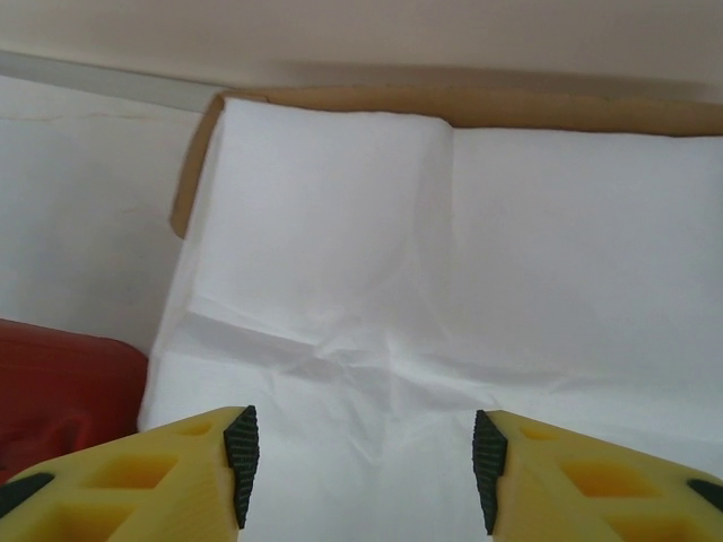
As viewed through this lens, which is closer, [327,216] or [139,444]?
[139,444]

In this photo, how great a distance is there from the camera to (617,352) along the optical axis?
0.150m

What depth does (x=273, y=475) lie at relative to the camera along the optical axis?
14.8 centimetres

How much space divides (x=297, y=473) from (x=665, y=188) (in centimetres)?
16.6

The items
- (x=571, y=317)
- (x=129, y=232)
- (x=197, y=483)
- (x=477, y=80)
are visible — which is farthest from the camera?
(x=129, y=232)

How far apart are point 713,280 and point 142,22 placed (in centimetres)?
29.0

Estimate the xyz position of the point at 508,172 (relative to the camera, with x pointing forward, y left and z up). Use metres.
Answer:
(0.173, -0.058, 0.039)

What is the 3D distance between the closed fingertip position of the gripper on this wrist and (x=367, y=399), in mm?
62

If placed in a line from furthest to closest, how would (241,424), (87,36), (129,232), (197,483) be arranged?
(87,36) → (129,232) → (241,424) → (197,483)

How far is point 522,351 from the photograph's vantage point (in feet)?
0.507

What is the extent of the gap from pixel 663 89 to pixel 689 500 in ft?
0.609

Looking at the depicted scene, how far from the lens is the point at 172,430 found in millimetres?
78

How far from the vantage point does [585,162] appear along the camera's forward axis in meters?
0.169

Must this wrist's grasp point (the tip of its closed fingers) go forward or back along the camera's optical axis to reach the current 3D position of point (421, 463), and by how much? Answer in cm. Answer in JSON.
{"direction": "forward", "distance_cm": 5.3}

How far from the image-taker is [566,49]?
181 millimetres

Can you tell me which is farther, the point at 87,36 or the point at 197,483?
the point at 87,36

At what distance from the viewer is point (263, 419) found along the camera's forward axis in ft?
0.505

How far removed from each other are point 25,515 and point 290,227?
13.1 centimetres

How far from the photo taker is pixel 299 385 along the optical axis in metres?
0.158

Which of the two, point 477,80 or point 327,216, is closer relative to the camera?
point 327,216

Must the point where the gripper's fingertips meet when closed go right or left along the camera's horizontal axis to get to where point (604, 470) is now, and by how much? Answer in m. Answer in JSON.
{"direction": "right", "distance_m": 0.038}

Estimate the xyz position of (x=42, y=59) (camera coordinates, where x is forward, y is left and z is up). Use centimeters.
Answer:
(29.1, 21.0, 14.0)

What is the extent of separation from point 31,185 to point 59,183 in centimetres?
1.8

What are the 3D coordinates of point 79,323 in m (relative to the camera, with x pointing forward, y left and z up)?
(0.227, 0.144, -0.027)

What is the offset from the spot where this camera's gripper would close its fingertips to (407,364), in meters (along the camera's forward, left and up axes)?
(0.064, -0.016, 0.001)

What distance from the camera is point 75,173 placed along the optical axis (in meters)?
0.256

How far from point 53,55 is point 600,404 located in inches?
14.54
